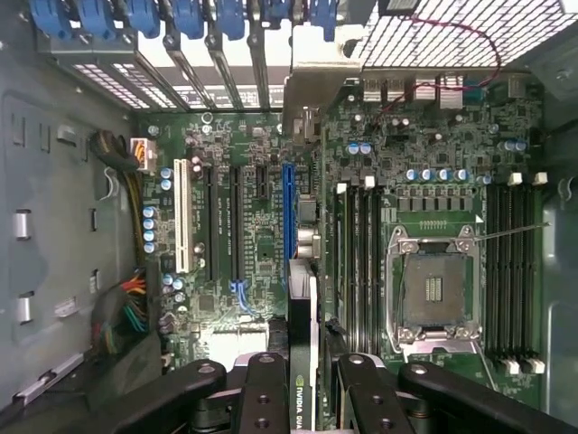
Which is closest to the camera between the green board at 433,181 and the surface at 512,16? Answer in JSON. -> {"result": "surface at 512,16"}
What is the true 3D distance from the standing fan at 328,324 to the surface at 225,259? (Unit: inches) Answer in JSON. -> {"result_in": null}
